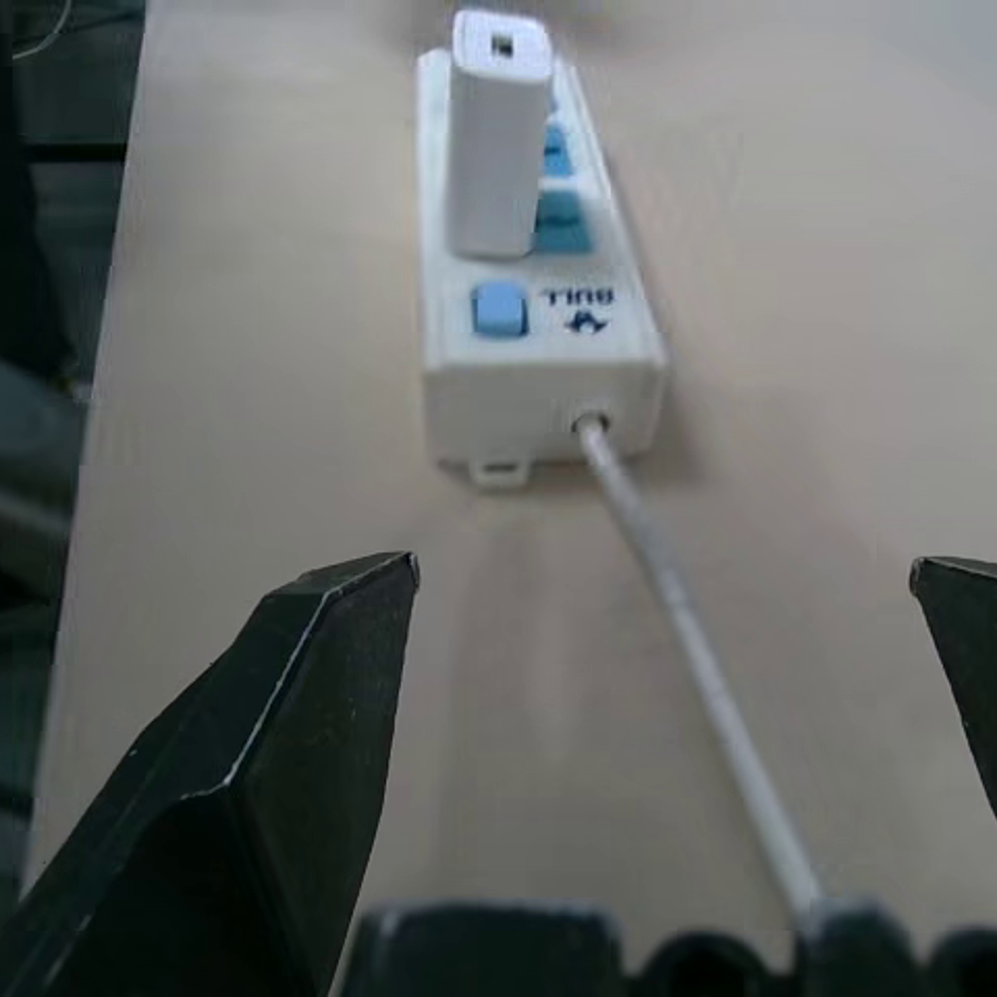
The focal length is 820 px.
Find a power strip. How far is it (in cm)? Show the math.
Location: (543, 337)
Opposite edges: (423, 270), (636, 264)
Size in the image = √((636 − 423)² + (270 − 264)²) = 213 px
True size ≈ 5.5 cm
Depth = focal length × true size / size in the image = 820 × 5.5 / 213 = 21.2 cm
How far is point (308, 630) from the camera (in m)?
0.070
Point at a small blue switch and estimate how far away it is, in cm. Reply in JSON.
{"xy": [497, 300], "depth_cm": 19.6}
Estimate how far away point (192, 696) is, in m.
0.064
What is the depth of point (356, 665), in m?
0.079
